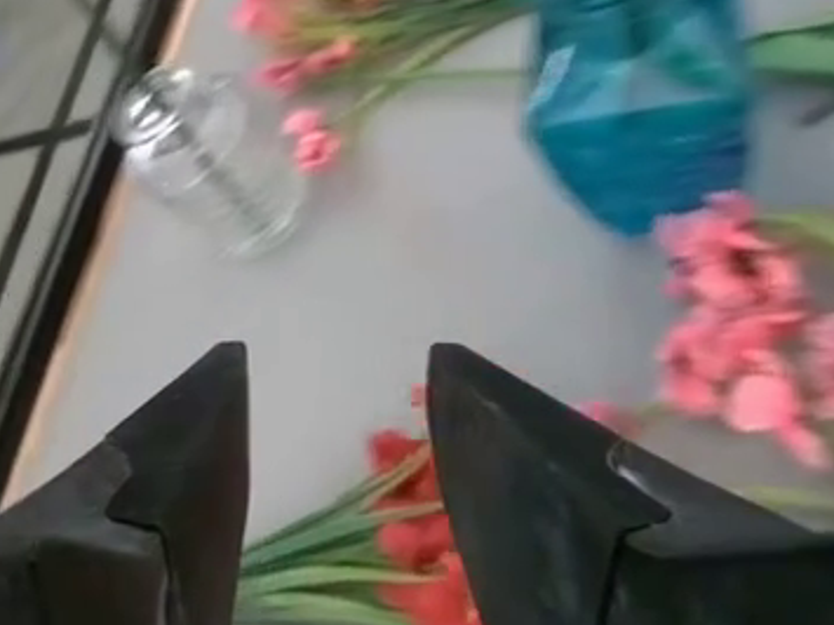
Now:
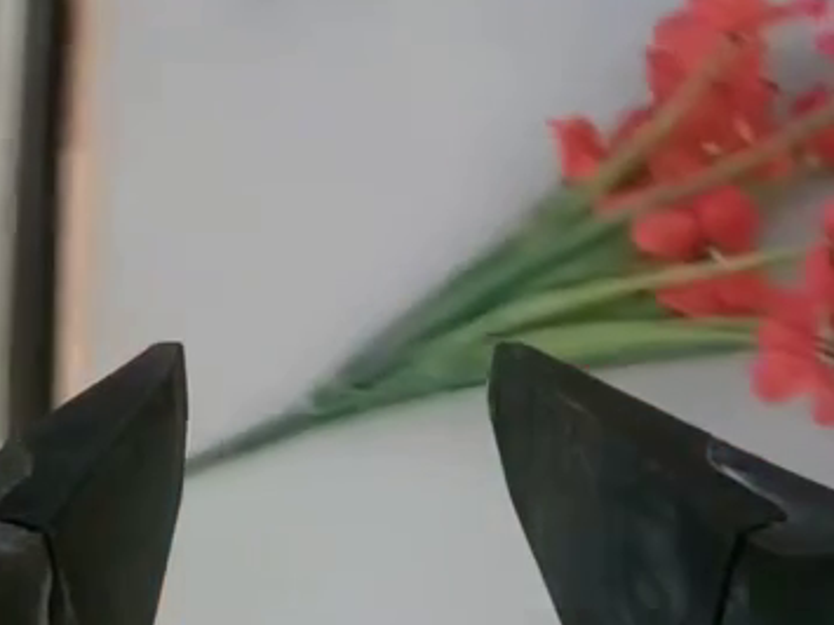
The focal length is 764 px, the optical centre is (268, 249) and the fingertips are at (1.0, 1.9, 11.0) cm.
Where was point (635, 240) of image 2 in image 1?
[380, 544]
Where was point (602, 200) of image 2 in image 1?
[375, 504]
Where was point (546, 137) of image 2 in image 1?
[361, 441]
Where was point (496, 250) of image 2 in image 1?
[308, 519]
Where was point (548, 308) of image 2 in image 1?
[317, 580]
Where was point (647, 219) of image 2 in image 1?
[392, 529]
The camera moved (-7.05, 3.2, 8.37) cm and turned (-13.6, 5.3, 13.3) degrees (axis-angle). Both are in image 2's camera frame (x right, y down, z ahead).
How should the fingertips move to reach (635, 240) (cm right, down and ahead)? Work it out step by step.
Same point in image 1: (380, 544)
Lens distortion: small
Corrected for the turn = (380, 544) rotated by (13.6, -5.3, -13.3) degrees = (345, 326)
Parallax in x = 345 - 635 = -290 px
Pixels from centre = 345 - 268 = 77 px
Depth = (focal length * move right - pixels from centre * move ahead) / parallax = (764 * (-7.05) - 77 * 8.37) / (-290) = (-5386.2 - 644.49) / (-290) = -6030.69 / (-290) = 20.8 cm
Right of the camera = (x - centre x) * depth / focal length = (635 - 268) * 20.8 / 764 = 10.0 cm
Down from the camera = (y - centre y) * depth / focal length = (240 - 249) * 20.8 / 764 = -0.2 cm
Offset = (right, down, depth) - fingertips = (10.0, -0.2, 20.8) - (1.0, 1.9, 11.0) = (9.0, -2.1, 9.8) cm
Between the fingers? no
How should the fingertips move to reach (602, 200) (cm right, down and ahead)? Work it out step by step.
Same point in image 1: (375, 504)
Lens distortion: small
Corrected for the turn = (375, 504) rotated by (13.6, -5.3, -13.3) degrees = (333, 292)
Parallax in x = 333 - 602 = -269 px
Pixels from centre = 333 - 268 = 65 px
Depth = (focal length * move right - pixels from centre * move ahead) / parallax = (764 * (-7.05) - 65 * 8.37) / (-269) = (-5386.2 - 544.05) / (-269) = -5930.25 / (-269) = 22.0 cm
Right of the camera = (x - centre x) * depth / focal length = (602 - 268) * 22.0 / 764 = 9.6 cm
Down from the camera = (y - centre y) * depth / focal length = (200 - 249) * 22.0 / 764 = -1.4 cm
Offset = (right, down, depth) - fingertips = (9.6, -1.4, 22.0) - (1.0, 1.9, 11.0) = (8.6, -3.3, 11.0) cm
Between the fingers? no
